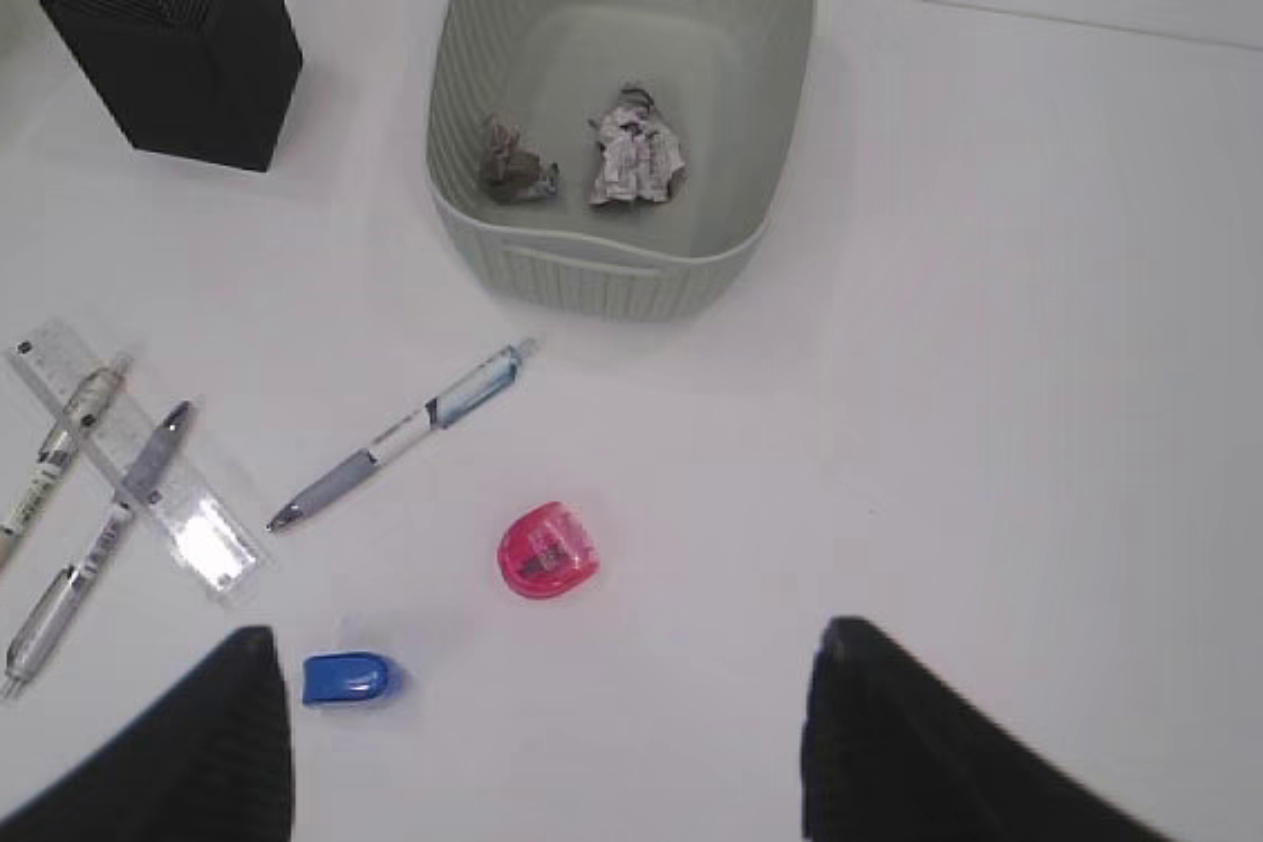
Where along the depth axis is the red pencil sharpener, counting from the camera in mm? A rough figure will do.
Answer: 480 mm
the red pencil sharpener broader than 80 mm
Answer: No
